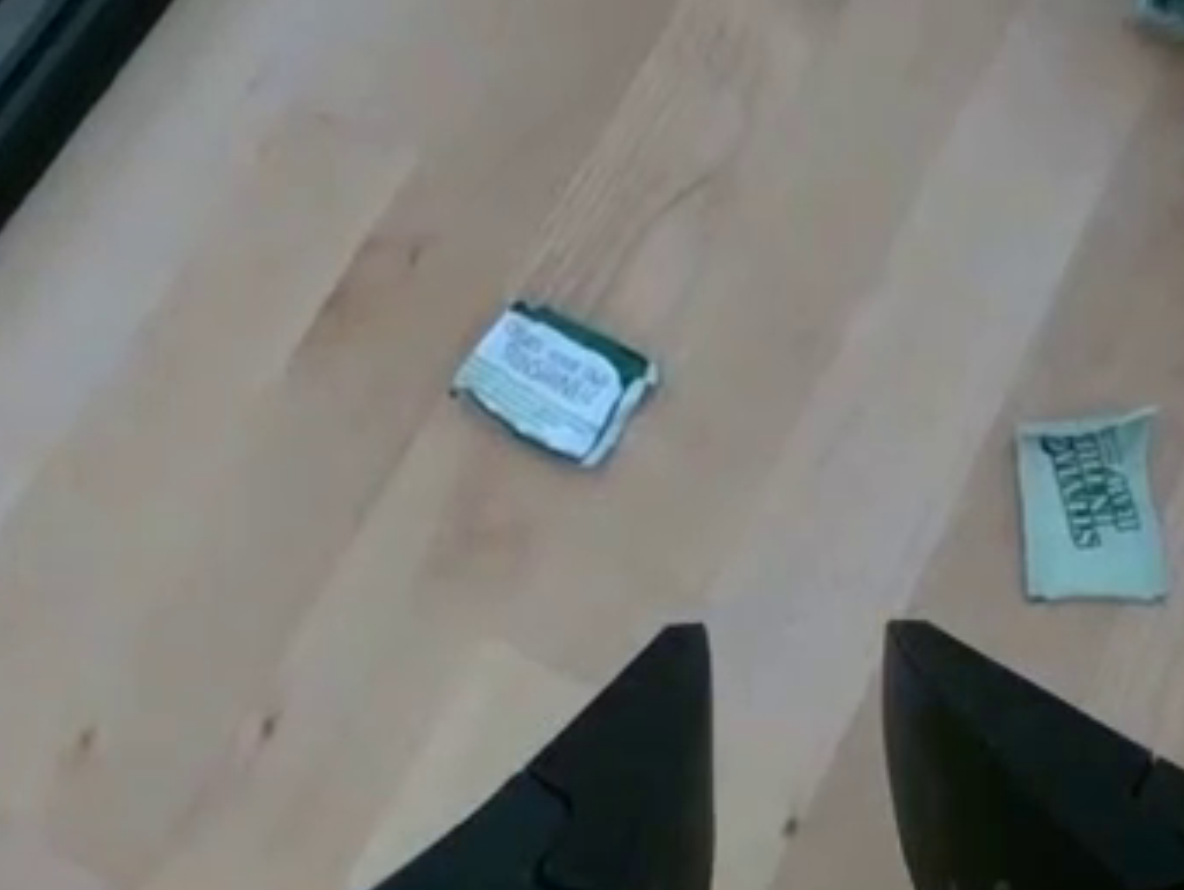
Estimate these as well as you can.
What is the length of the pale green paper packet located at x=1095, y=552 at its widest or tallest, whichever is longer, in m? Answer in JSON.
Answer:
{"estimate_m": 0.047}
What's the distance from my viewpoint to the pale green Stevia packet located at x=555, y=379, in m? Answer in JSON.
Answer:
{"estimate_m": 0.315}
Before the grasp: does the pale green paper packet located at x=1095, y=552 fit within a 0.07 meters grip aperture? Answer in JSON.
Answer:
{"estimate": true}
Before the grasp: does the pale green Stevia packet located at x=555, y=379 fit within a 0.02 meters grip aperture? Answer in JSON.
Answer:
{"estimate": false}
Can you measure the pale green Stevia packet located at x=555, y=379 to the pale green paper packet located at x=1095, y=552, in m? Answer in JSON.
Answer:
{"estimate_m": 0.151}
At what distance from the camera does the pale green paper packet located at x=1095, y=552 appear, in m? Answer in JSON.
Answer:
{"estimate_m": 0.286}
